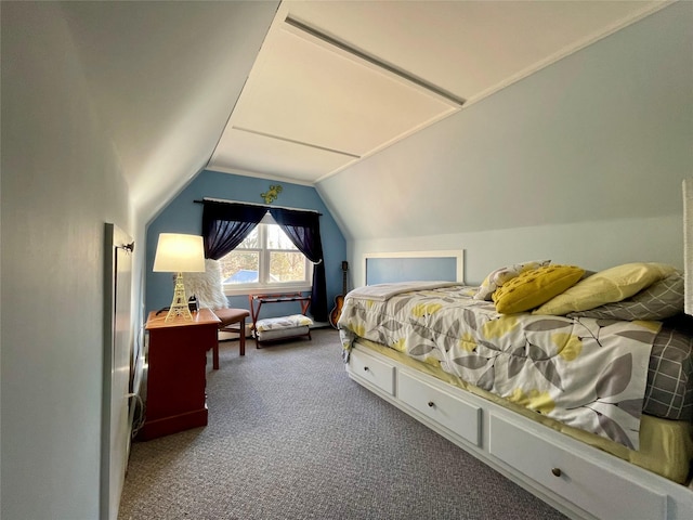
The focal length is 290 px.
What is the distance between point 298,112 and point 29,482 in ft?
8.26

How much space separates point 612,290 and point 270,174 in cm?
404

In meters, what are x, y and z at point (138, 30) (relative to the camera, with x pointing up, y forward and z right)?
(0.51, 0.64, -0.46)

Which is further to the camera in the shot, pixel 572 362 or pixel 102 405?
pixel 572 362

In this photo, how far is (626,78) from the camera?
1594mm

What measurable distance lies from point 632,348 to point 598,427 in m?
0.35

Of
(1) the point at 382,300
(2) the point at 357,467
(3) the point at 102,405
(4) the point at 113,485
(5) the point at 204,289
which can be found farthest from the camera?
(5) the point at 204,289

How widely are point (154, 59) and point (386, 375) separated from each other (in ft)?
7.40

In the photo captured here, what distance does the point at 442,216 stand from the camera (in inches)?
132

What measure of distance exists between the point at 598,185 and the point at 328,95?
6.78ft

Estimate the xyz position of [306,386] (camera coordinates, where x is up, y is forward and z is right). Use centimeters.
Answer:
(-114, 263, -36)

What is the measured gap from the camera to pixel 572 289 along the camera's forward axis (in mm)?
1484

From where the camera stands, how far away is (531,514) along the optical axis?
1334 mm

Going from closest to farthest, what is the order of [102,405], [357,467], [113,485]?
[102,405] → [113,485] → [357,467]

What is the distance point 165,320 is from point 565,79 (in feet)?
10.0

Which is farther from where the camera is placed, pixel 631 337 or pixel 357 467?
pixel 357 467

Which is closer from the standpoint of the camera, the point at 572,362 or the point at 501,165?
the point at 572,362

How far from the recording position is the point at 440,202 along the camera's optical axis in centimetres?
320

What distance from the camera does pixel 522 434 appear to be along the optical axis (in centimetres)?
144

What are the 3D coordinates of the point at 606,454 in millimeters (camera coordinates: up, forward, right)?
(-797, 1188, 1068)

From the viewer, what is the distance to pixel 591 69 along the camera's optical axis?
1.65m

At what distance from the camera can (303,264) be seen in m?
4.87

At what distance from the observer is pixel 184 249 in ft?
6.85
